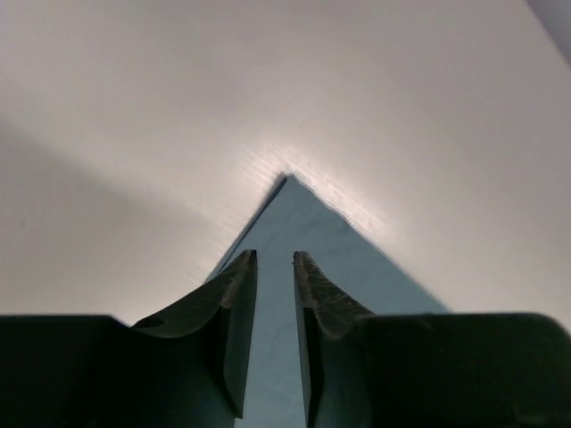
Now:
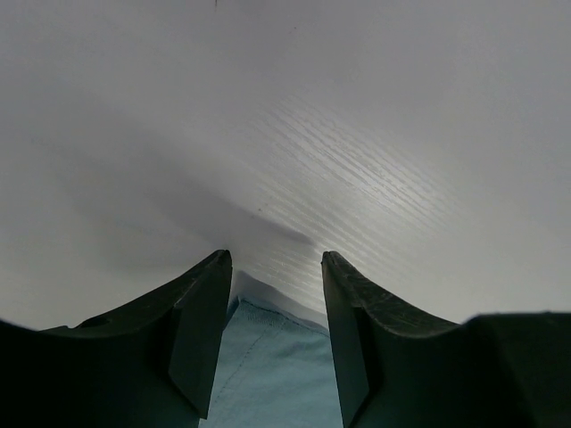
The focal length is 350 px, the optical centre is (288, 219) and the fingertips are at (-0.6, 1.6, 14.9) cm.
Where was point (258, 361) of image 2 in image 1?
[291, 228]
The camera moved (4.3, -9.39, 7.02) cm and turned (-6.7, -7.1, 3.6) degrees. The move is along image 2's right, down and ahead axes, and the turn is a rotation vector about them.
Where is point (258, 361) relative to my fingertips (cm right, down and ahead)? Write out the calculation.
Match in image 1: (291, 228)
Lens distortion: small
Without the rotation = (291, 228) rotated by (6.7, 7.1, -3.6) degrees = (334, 185)
Parallax in y = 185 - 361 = -176 px
Pixels from centre = 185 - 219 = -34 px
Depth = (focal length · move down - pixels from centre · move ahead) / parallax = (350 · (-9.39) - (-34) · 7.02) / (-176) = (-3286.5 - (-238.68)) / (-176) = -3047.82 / (-176) = 17.3 cm
Right of the camera = (x - centre x) · depth / focal length = (258 - 288) · 17.3 / 350 = -1.5 cm
Down from the camera = (y - centre y) · depth / focal length = (361 - 219) · 17.3 / 350 = 7.0 cm
From the fingertips = (right, down, depth) - fingertips = (-1.5, 7.0, 17.3) - (-0.6, 1.6, 14.9) = (-0.9, 5.4, 2.4) cm
Would closing now pinch that exact spot? no
